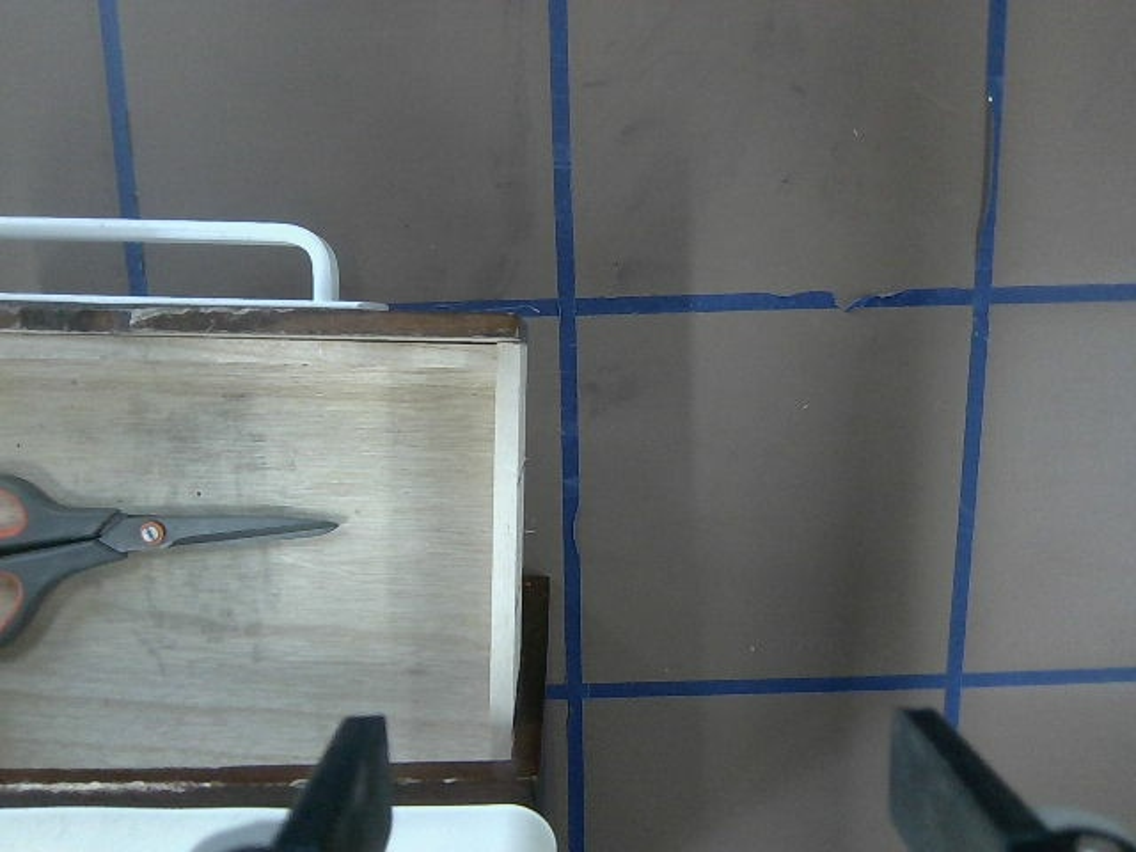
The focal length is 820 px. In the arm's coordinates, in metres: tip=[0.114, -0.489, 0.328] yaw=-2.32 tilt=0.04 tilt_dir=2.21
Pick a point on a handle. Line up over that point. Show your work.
Handle: pixel (13, 226)
Spot straight below the gripper: (597, 451)
Offset right in the image: about -0.224 m
Offset up in the image: about 0.118 m
Image right, in the arm's axes = (cos(yaw), sin(yaw)) = (cos(-2.32), sin(-2.32)) = (-0.681, -0.732)
Image up, in the arm's axes = (-sin(yaw), cos(yaw)) = (0.732, -0.681)
Move = offset right * image right + offset up * image up = -0.224 * (-0.681, -0.732) + 0.118 * (0.732, -0.681) = (0.239, 0.084) m
New position = tip + move = (0.114, -0.489) + (0.239, 0.084) = (0.353, -0.405) m
Length of the move = sqrt(0.239^2 + 0.084^2) = 0.253 m
Lined up before moving (within 0.02 m)? 0.253 >= 0.02, so no
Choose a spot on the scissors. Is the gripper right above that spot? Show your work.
Scissors: pixel (48, 540)
Spot straight below the gripper: (597, 451)
Offset right in the image: about -0.235 m
Offset up in the image: about -0.010 m
Image right, in the arm's axes = (cos(yaw), sin(yaw)) = (cos(-2.32), sin(-2.32)) = (-0.681, -0.732)
Image up, in the arm's axes = (-sin(yaw), cos(yaw)) = (0.732, -0.681)
Move = offset right * image right + offset up * image up = -0.235 * (-0.681, -0.732) + (-0.010) * (0.732, -0.681) = (0.153, 0.179) m
New position = tip + move = (0.114, -0.489) + (0.153, 0.179) = (0.267, -0.310) m
Length of the move = sqrt(0.153^2 + 0.179^2) = 0.235 m
Lined up (within 0.02 m)? 0.235 >= 0.02, so no
